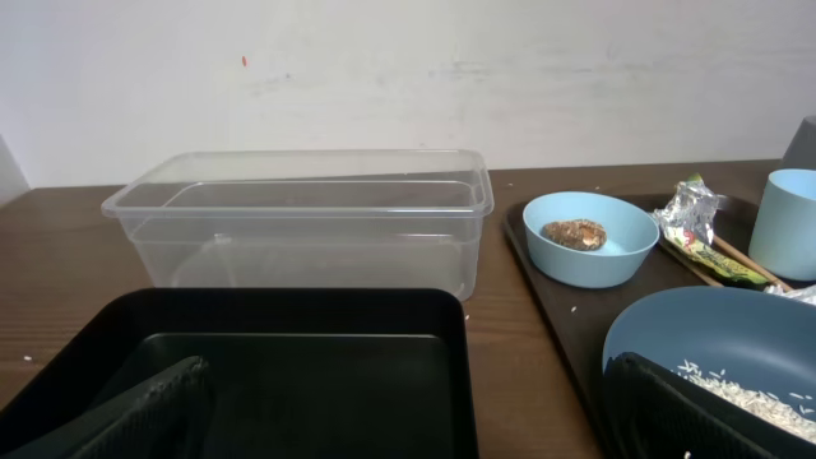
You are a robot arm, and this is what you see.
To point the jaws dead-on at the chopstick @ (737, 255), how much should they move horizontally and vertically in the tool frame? right by 31.9 centimetres / down by 12.7 centimetres
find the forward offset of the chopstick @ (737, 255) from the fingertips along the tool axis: ~27.9 centimetres
